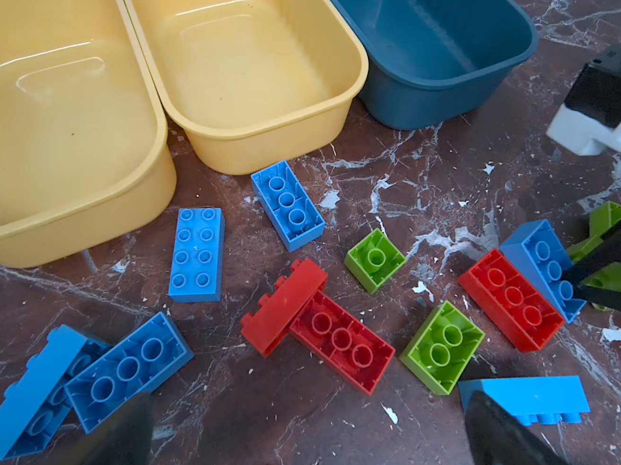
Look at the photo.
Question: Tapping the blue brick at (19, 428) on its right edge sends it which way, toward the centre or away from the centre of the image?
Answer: away from the centre

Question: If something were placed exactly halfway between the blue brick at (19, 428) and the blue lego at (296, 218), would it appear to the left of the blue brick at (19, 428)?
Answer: no

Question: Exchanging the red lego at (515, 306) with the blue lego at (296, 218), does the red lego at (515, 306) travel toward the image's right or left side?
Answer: left

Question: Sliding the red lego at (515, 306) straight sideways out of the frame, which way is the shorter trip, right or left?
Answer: right

